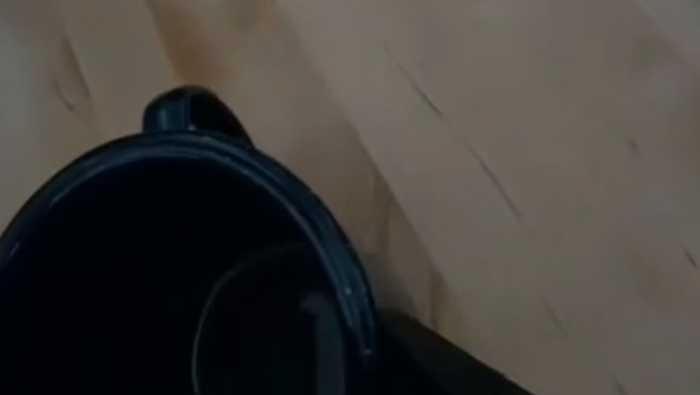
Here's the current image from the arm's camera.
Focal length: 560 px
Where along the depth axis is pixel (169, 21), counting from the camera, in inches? 9.4 inches
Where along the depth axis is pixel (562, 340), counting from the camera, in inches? 6.5 inches
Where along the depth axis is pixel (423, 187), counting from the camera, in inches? 7.4 inches
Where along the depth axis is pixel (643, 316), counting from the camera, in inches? 6.3 inches
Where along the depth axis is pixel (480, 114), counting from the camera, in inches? 7.4 inches
